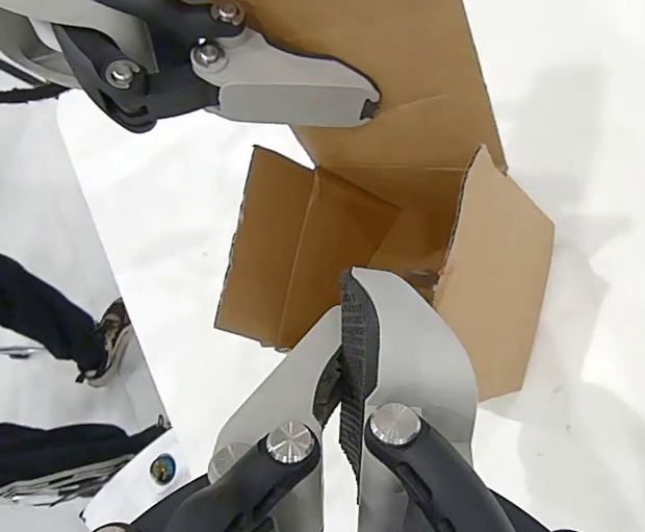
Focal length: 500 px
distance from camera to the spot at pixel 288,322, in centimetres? approximately 20.9 cm
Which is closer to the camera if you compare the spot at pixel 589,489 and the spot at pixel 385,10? the spot at pixel 385,10
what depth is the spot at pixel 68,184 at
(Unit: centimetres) approximately 191.0 cm
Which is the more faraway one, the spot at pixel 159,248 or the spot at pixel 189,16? the spot at pixel 159,248
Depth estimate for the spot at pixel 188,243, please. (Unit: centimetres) approximately 39.0 cm
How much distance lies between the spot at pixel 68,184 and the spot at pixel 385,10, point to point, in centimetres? approximately 204.3 cm
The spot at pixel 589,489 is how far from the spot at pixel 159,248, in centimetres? approximately 34.2 cm
